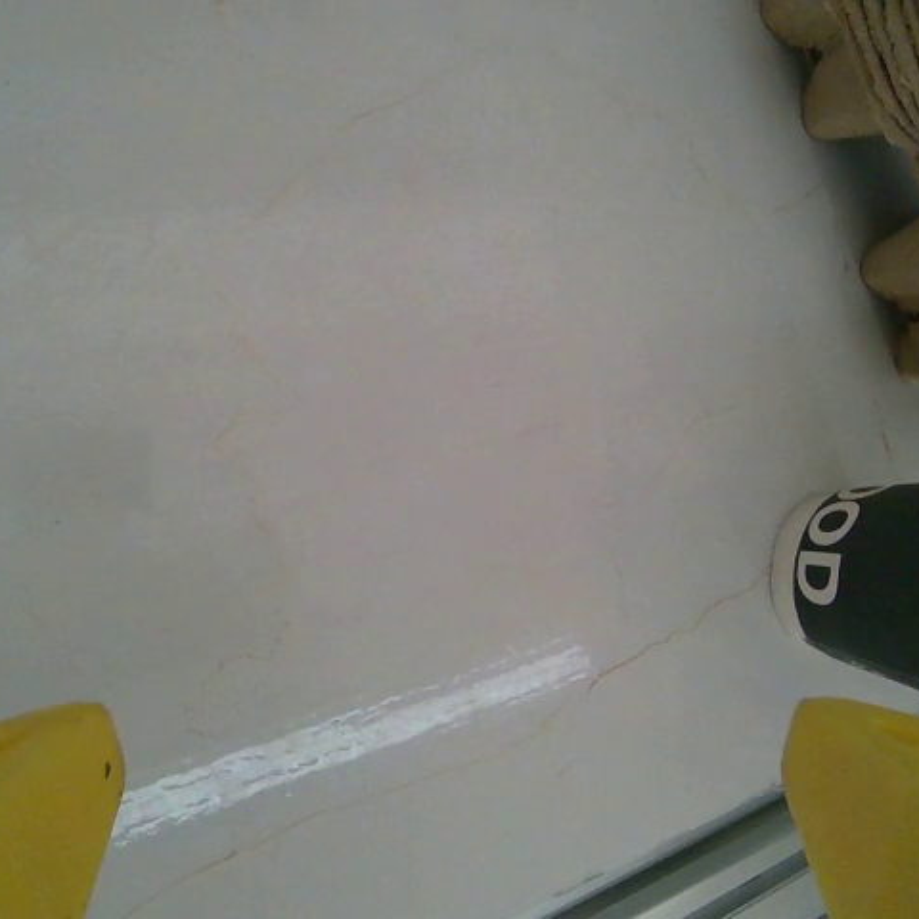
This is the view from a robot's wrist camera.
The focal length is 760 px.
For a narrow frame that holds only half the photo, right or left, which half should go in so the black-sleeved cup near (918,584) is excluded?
left
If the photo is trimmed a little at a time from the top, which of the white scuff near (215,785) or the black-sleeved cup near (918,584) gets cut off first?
the black-sleeved cup
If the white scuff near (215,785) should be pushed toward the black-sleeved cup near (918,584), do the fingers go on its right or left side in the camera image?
left
